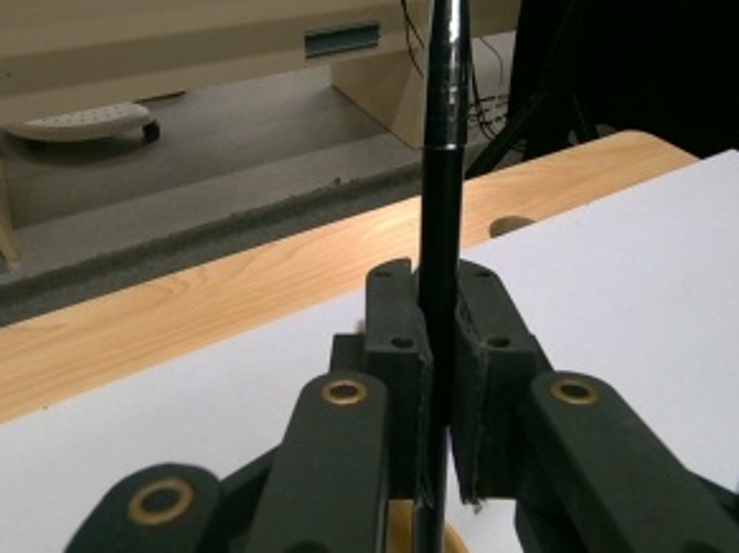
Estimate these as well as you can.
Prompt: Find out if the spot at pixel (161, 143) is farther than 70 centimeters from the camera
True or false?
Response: true

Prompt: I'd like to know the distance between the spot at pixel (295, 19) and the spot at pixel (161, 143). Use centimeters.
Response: about 66.4 centimeters

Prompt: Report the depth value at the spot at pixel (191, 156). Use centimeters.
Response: about 168.0 centimeters

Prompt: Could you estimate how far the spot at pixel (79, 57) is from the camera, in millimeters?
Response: about 1136 millimeters

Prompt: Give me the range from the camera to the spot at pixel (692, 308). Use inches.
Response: about 14.1 inches

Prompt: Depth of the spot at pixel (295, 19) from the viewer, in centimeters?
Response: about 132.1 centimeters

